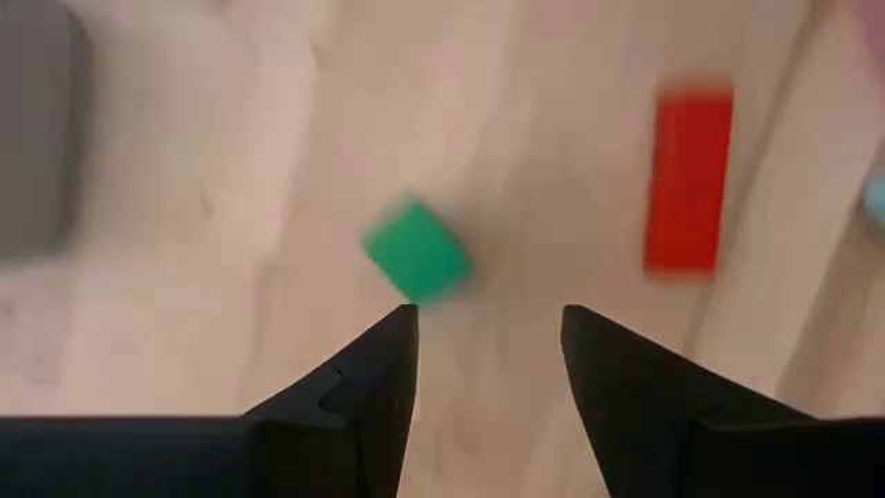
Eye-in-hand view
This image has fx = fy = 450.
If the gripper moves 0.03 m in the direction it points, is it still short of the green cube at (416, 249), or not? Answer yes or no.

Yes

left/right distance from the fingertips to the green cube at (416, 249)
[m] Leave out the unit. Positive means right.

-0.022

